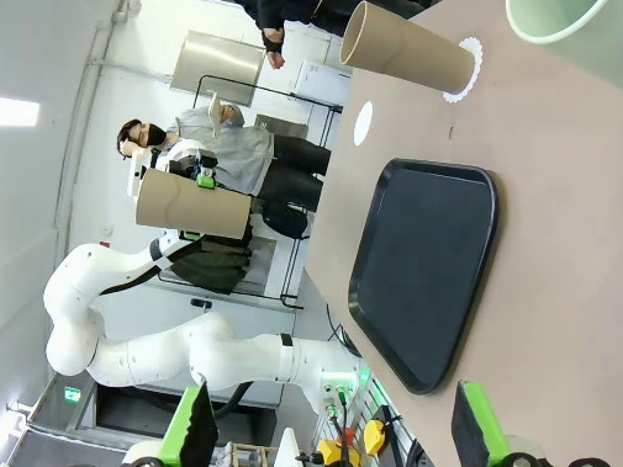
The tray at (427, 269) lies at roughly 544 mm from the camera.
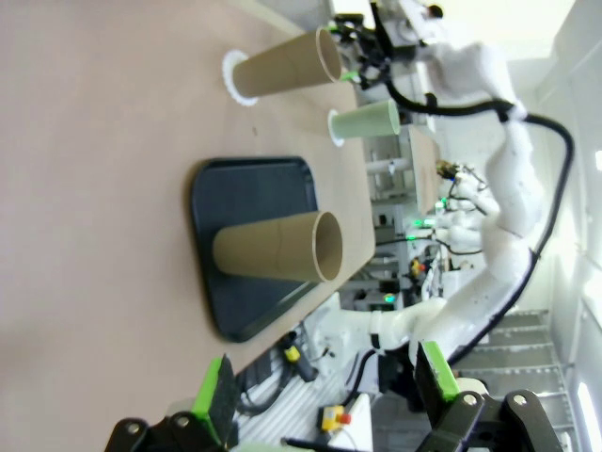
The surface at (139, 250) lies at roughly 350 mm from the camera.
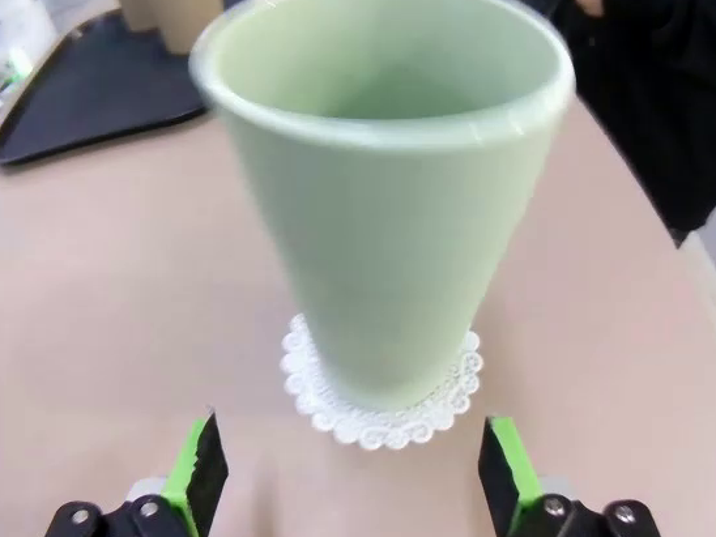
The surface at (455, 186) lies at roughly 88 mm from the camera.
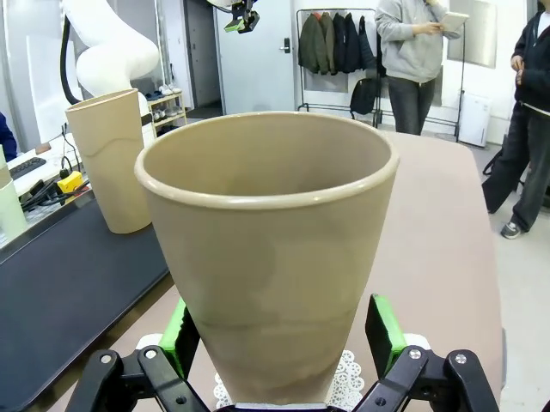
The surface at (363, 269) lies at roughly 89 mm from the camera.
